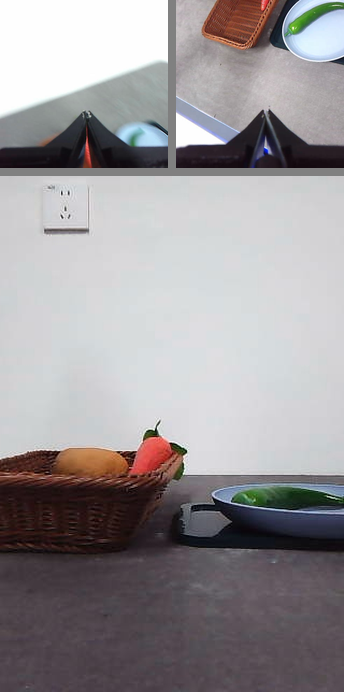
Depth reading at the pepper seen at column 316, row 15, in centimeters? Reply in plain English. The pepper seen at column 316, row 15 sits 38.5 centimeters from the camera.
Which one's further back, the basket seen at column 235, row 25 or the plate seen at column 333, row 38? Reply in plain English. Of the basket seen at column 235, row 25 and the plate seen at column 333, row 38, the one with the larger depth is the basket.
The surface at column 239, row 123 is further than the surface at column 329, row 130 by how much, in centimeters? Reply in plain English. The front-to-back separation from the surface at column 329, row 130 back to the surface at column 239, row 123 is 8.6 centimeters.
